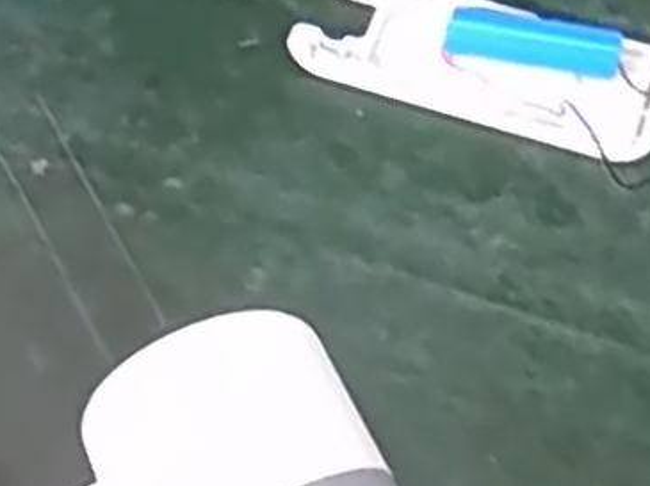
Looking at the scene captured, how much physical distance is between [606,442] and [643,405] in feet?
0.05

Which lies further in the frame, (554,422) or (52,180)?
(52,180)

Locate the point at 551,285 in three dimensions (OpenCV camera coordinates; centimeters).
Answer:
(6.1, 1.1, 31.0)

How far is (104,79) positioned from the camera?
1.107 ft

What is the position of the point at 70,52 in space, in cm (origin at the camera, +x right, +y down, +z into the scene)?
(-7.7, -5.8, 34.2)

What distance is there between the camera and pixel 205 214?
1.043 feet

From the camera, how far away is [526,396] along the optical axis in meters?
0.30

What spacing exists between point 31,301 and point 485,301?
4.82 inches

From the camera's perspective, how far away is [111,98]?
0.34 metres

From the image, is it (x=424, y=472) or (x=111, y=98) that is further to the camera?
(x=111, y=98)

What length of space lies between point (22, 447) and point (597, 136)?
0.18m

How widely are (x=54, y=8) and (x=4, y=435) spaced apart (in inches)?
5.32

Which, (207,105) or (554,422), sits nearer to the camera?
(554,422)

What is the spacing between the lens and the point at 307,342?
25.2cm

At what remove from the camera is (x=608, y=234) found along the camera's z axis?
1.040 ft

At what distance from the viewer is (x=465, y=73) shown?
0.34 meters

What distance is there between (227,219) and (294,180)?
2.2 cm

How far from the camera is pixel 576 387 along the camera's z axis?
29.8 centimetres

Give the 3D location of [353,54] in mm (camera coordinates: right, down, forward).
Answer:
(8, -55, 334)

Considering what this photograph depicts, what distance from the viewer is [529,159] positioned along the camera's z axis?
32.7 cm

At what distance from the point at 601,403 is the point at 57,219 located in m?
0.15
